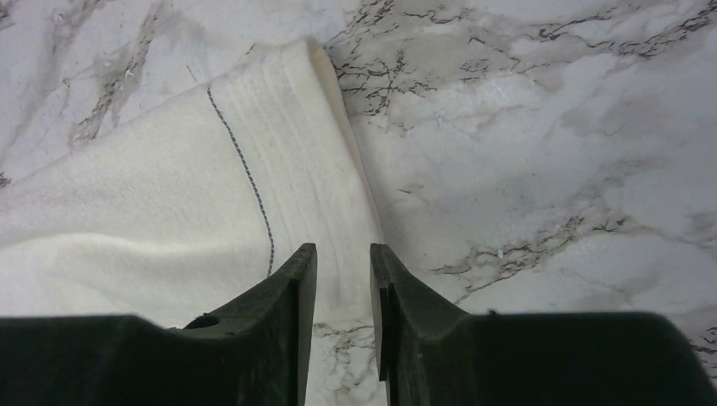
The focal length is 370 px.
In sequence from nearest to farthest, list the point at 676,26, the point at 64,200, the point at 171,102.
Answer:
the point at 676,26, the point at 171,102, the point at 64,200

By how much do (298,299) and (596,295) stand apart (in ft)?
0.558

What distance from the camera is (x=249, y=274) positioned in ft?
0.793

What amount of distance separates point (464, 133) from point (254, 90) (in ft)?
0.388

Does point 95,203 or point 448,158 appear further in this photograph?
point 95,203

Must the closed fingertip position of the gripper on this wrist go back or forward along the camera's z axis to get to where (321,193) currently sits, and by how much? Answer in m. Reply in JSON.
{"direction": "forward", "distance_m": 0.065}

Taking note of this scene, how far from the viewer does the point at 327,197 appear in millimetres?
212

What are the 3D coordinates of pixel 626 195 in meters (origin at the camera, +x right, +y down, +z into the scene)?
(0.132, -0.005, 0.181)

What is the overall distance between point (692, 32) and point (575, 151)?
0.068 metres

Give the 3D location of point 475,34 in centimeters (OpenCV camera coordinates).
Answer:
(5.9, -8.8, 18.7)

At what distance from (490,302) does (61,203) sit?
291mm

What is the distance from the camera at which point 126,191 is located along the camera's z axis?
0.794 ft

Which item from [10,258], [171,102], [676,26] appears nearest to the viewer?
[676,26]

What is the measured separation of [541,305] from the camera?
20.0 centimetres

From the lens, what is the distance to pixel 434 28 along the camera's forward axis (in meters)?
0.192

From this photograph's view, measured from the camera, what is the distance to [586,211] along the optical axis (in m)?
0.187

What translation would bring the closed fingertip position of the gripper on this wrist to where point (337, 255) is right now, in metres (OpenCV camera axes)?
(-0.007, 0.011, 0.068)

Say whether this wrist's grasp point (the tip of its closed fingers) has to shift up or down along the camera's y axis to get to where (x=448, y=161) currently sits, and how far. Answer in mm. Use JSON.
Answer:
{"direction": "up", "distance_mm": 43}

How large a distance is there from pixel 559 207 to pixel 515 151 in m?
0.037

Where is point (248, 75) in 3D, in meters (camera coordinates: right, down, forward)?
(-0.063, -0.072, 0.202)

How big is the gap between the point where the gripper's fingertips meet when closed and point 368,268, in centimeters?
6.7

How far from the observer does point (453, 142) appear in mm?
199

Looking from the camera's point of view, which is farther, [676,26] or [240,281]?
[240,281]

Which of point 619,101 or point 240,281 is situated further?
point 240,281

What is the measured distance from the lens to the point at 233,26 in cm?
22.2

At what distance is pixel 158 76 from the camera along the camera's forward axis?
0.794ft

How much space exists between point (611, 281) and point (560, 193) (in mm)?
53
